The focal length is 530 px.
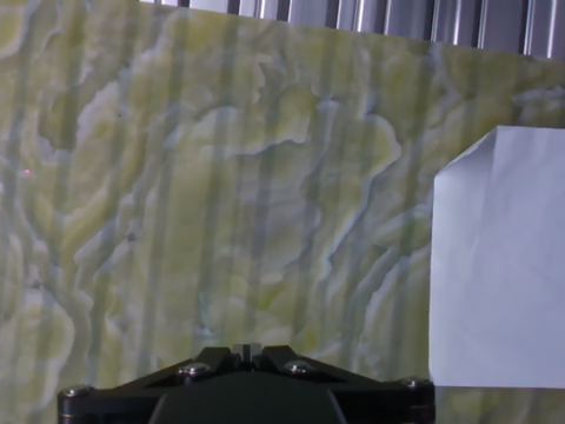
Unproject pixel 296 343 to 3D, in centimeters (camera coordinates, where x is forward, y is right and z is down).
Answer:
(42.9, 1.1, 10.5)

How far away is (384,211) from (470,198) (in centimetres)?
7.0

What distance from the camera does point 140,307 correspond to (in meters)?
0.419

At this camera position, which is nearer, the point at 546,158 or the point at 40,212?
the point at 40,212

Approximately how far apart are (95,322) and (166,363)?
6.5 centimetres

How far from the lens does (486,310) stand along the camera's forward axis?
442 millimetres

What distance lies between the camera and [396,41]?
43.5 cm

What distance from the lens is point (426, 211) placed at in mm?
439

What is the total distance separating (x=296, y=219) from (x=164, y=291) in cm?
12.0

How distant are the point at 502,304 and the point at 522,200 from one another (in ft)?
0.281

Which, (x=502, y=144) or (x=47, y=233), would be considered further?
(x=502, y=144)

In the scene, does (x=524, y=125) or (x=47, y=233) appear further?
(x=524, y=125)

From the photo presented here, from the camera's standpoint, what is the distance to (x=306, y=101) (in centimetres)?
43.0

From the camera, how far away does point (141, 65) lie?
1.370 feet

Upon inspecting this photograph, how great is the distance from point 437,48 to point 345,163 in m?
0.119

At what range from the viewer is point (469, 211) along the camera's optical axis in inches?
17.32

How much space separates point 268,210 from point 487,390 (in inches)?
9.06

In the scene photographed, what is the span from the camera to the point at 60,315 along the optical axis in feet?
1.356

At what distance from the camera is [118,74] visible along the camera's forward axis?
1.365 feet

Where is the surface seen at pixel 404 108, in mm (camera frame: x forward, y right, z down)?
(437, 99, -84)

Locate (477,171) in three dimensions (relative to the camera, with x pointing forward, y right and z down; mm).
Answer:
(440, 158, -33)
